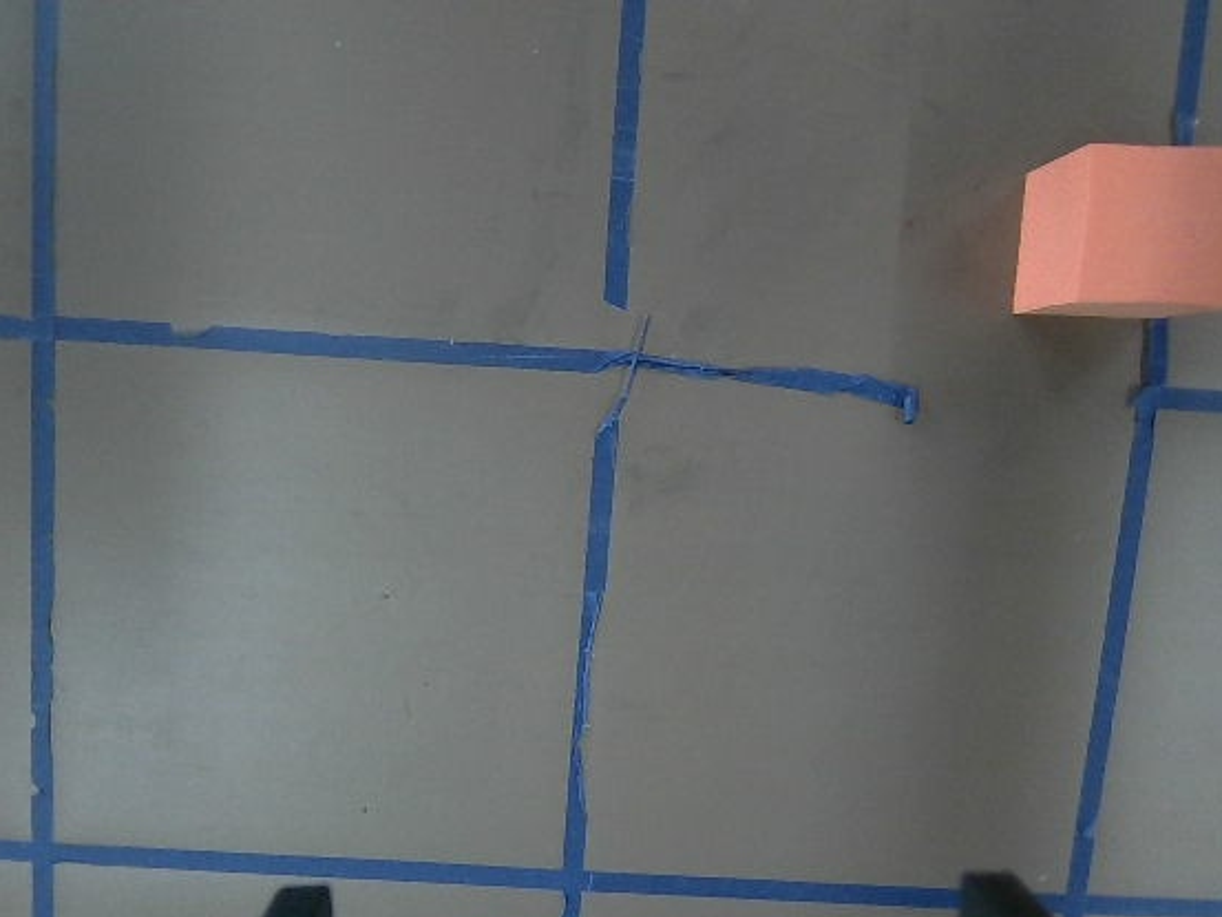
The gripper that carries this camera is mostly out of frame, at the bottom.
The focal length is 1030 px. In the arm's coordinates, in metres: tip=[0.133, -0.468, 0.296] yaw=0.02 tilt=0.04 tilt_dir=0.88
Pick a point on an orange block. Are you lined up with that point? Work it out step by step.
Orange block: at (1130, 230)
Where the gripper would land: (579, 614)
Gap right in the image ≈ 0.207 m
Gap up in the image ≈ 0.149 m
Image right, in the arm's axes = (cos(yaw), sin(yaw)) = (cos(0.02), sin(0.02)) = (1.000, 0.020)
Image up, in the arm's axes = (-sin(yaw), cos(yaw)) = (-0.020, 1.000)
Move = gap right · image right + gap up · image up = 0.207 · (1.000, 0.020) + 0.149 · (-0.020, 1.000) = (0.204, 0.153) m
Target = tip + move = (0.133, -0.468) + (0.204, 0.153) = (0.337, -0.315) m
Length of the move = √(0.204² + 0.153²) = 0.255 m
Lined up (within 0.02 m)? 0.255 ≥ 0.02, so no
